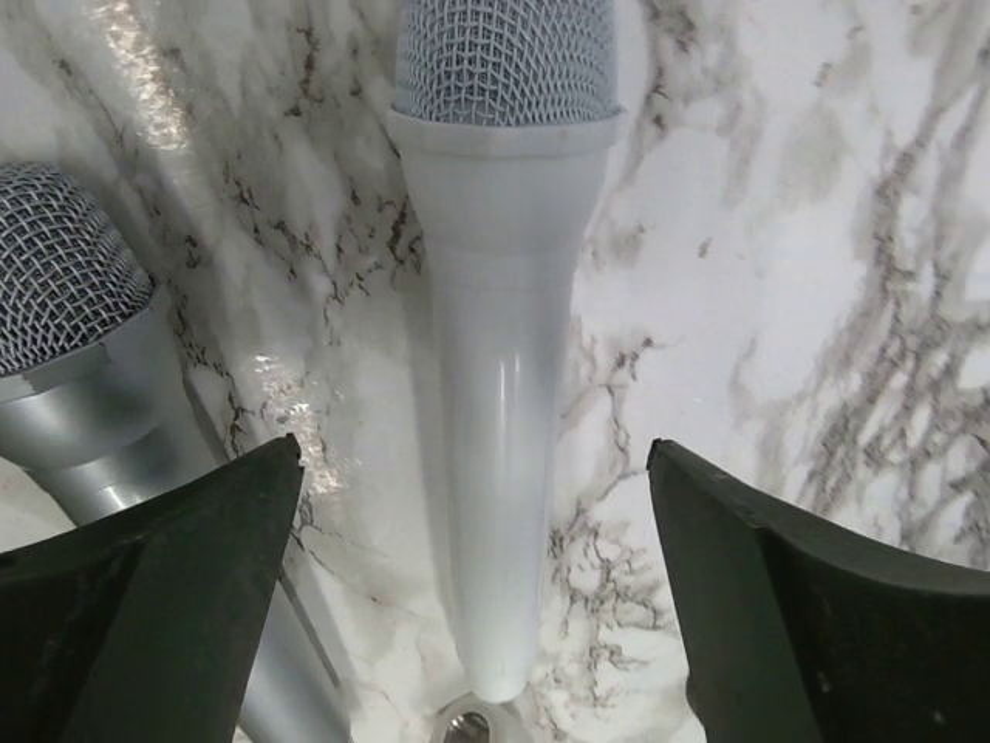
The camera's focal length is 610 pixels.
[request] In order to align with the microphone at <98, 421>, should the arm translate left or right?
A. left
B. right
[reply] A.
